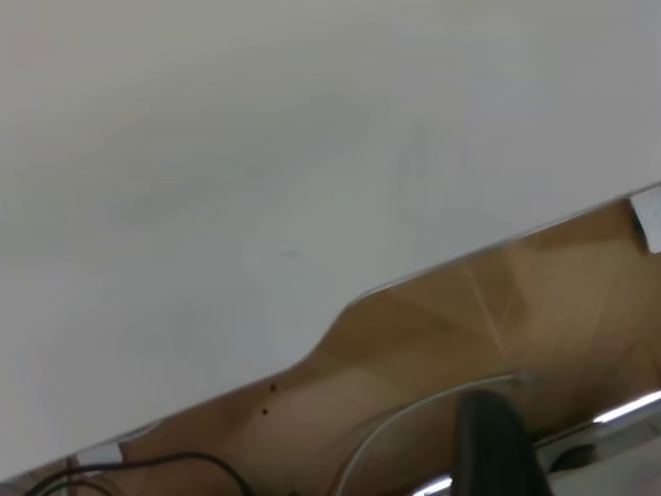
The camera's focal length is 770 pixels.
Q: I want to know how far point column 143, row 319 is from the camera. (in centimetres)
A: 43cm
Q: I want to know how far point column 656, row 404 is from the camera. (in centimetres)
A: 137cm
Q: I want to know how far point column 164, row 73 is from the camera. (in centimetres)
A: 46cm
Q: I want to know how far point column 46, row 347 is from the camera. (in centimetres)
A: 42cm
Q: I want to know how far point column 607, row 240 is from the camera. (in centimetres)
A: 151cm
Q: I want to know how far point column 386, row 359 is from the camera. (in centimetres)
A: 140cm
